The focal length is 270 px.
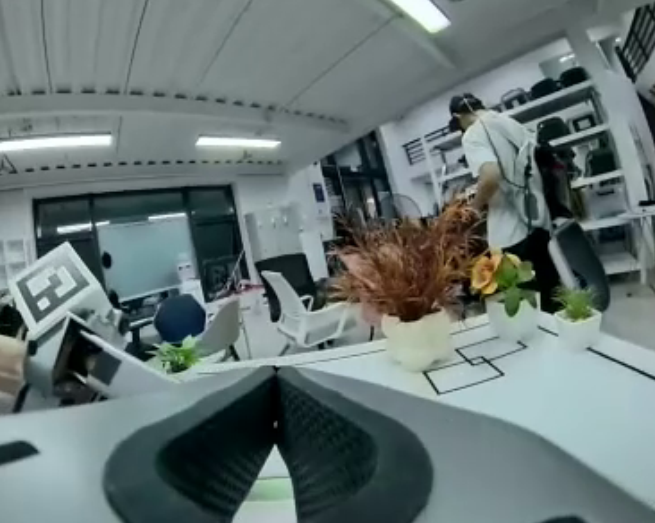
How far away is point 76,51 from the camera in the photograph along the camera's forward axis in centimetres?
112.6

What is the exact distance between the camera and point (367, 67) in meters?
2.617

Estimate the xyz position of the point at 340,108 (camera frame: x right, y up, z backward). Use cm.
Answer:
(24.3, 214.4, -349.0)

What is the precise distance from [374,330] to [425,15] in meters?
2.453

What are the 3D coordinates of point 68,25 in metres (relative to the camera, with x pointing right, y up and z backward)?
(-1.689, 1.597, -0.901)

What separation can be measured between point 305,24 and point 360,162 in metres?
3.123

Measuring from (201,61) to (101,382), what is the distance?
269.3 cm

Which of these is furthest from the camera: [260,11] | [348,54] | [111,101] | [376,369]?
[348,54]

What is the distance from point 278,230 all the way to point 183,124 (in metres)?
2.383

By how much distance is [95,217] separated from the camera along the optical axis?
10.434 feet

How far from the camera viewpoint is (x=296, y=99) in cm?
297.1

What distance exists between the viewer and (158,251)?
381.9 cm

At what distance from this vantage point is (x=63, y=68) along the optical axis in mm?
1203

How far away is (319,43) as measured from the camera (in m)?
2.080

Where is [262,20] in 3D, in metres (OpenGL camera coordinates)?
(-0.447, 1.899, -1.618)

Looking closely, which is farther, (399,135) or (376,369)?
(399,135)

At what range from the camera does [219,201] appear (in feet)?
14.408

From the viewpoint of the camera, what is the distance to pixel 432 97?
3.196 metres

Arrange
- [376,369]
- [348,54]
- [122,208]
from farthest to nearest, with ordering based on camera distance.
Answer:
[122,208]
[348,54]
[376,369]

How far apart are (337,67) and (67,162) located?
372.6cm

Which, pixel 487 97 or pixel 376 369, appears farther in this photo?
pixel 487 97

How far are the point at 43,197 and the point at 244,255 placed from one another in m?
3.432

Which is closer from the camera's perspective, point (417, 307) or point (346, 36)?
point (417, 307)
